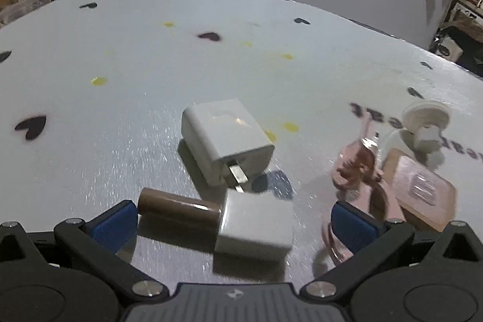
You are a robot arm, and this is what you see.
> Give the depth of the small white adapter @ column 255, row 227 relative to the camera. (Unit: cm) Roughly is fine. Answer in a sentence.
The small white adapter @ column 255, row 227 lies at roughly 14 cm from the camera.
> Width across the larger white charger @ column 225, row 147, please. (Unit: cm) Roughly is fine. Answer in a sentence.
The breadth of the larger white charger @ column 225, row 147 is about 5 cm.
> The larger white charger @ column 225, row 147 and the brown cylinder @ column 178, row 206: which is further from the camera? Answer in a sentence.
For the larger white charger @ column 225, row 147 versus the brown cylinder @ column 178, row 206, the deeper object is the larger white charger.
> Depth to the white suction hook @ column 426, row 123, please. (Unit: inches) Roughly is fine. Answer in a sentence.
From where the picture was taken, the white suction hook @ column 426, row 123 is about 10 in away.
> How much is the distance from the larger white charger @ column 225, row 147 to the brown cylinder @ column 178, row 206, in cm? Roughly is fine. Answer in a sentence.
As the crow flies, the larger white charger @ column 225, row 147 to the brown cylinder @ column 178, row 206 is 5 cm.
